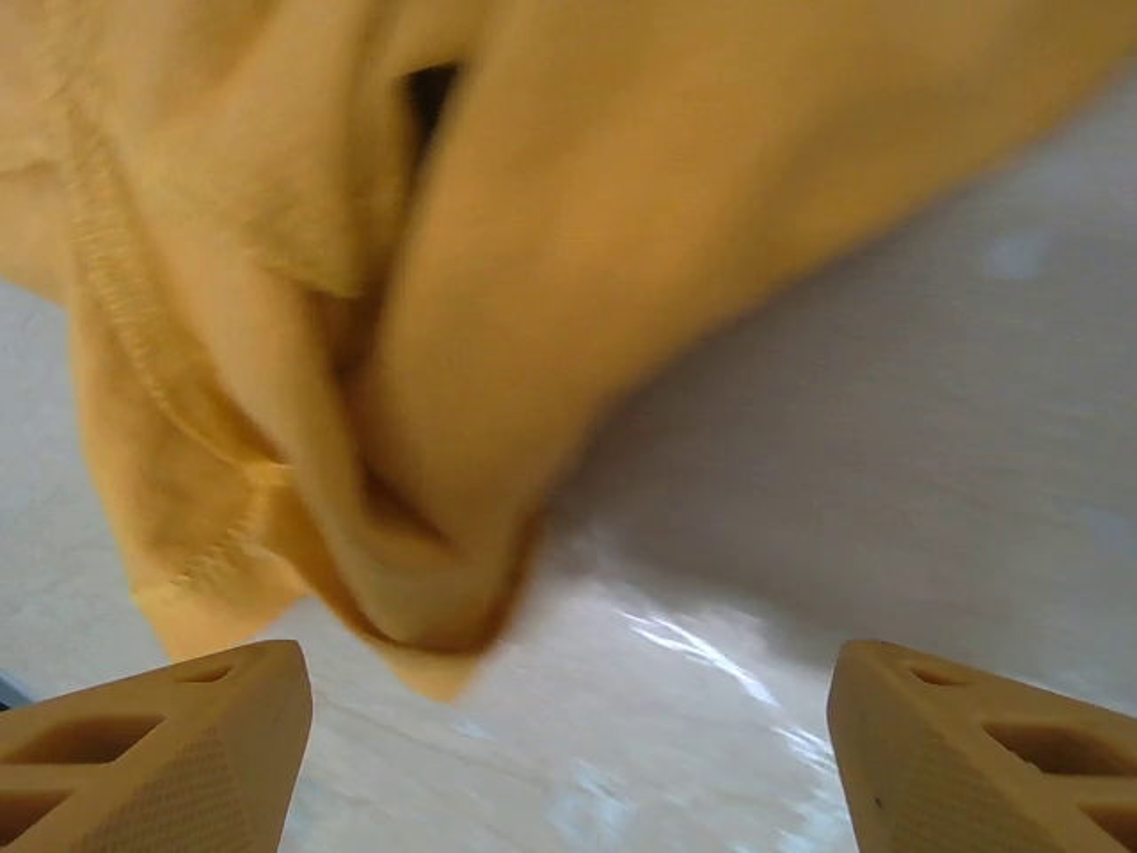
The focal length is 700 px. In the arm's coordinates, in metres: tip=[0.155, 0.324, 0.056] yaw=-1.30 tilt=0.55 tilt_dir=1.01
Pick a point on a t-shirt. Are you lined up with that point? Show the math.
T-shirt: pixel (533, 267)
Spot straight below the gripper: (656, 587)
Gap right in the image ≈ -0.004 m
Gap up in the image ≈ 0.053 m
Image right, in the arm's axes = (cos(yaw), sin(yaw)) = (cos(-1.30), sin(-1.30)) = (0.267, -0.964)
Image up, in the arm's axes = (-sin(yaw), cos(yaw)) = (0.964, 0.267)
Move = gap right × image right + gap up × image up = -0.004 × (0.267, -0.964) + 0.053 × (0.964, 0.267) = (0.050, 0.018) m
New position = tip + move = (0.155, 0.324) + (0.050, 0.018) = (0.205, 0.342) m
Length of the move = √(0.050² + 0.018²) = 0.053 m
Lined up (within 0.02 m)? 0.053 ≥ 0.02, so no
